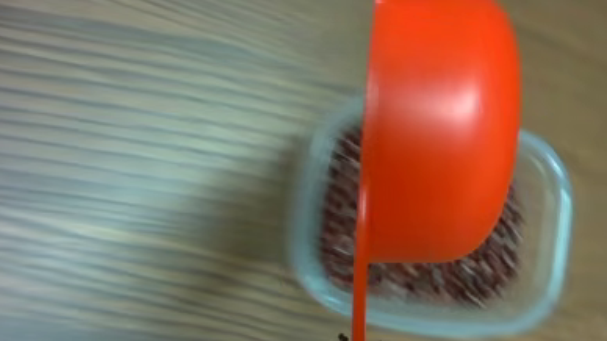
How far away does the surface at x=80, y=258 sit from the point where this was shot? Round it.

28 centimeters

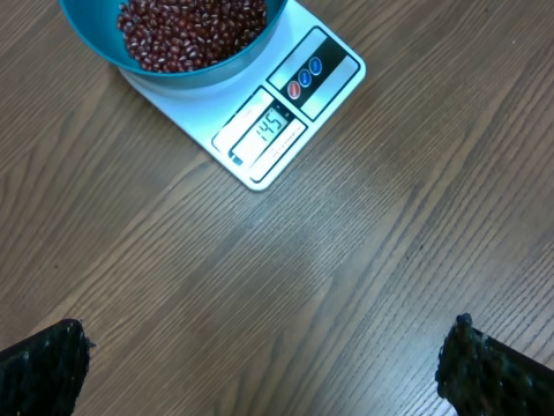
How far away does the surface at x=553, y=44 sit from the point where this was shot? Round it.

35 centimeters

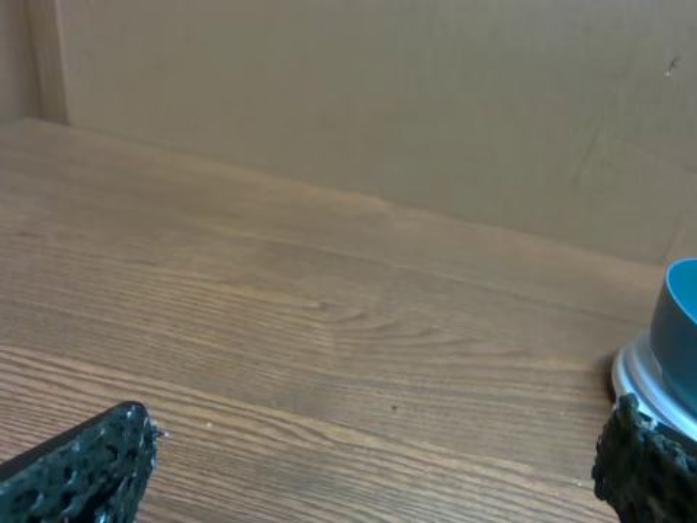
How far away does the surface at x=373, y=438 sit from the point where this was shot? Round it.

29 centimeters

